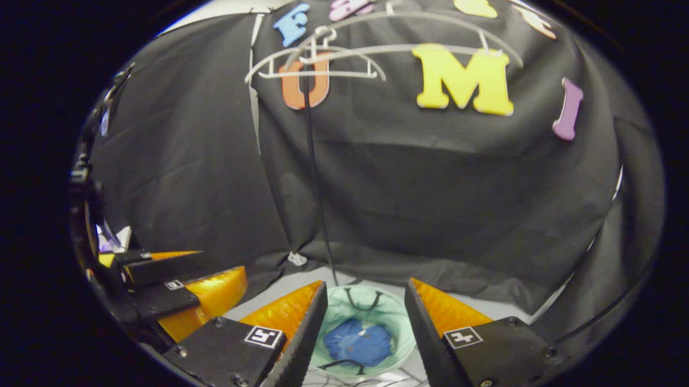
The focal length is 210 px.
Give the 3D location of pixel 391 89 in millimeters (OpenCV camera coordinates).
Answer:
(159, -441, 629)

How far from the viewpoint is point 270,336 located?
6.1 cm

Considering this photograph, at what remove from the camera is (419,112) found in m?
0.621

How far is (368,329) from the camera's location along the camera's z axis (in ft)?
1.678

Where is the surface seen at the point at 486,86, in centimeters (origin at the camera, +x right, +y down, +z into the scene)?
(46.1, -43.1, 45.0)

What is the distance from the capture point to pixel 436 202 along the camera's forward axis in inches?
29.30

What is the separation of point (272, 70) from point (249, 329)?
1123 mm

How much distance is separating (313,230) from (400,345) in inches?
34.94

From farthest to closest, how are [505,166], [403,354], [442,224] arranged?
[442,224] → [505,166] → [403,354]

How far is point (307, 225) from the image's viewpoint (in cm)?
114.4

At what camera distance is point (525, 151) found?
0.476 meters

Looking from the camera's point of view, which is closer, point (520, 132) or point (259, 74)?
point (520, 132)

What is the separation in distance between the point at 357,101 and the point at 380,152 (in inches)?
10.08

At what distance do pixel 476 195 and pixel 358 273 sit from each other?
2.458 ft

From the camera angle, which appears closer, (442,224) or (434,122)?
(434,122)

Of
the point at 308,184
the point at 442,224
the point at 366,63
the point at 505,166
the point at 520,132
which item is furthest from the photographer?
the point at 308,184

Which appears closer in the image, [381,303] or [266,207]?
[381,303]

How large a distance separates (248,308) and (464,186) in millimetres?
1303

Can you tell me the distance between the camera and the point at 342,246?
1.117 metres

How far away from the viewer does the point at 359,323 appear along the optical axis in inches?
21.53

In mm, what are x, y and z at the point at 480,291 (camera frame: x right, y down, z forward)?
(721, 594, 760)

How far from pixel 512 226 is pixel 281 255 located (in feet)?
4.262

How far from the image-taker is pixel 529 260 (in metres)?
0.618
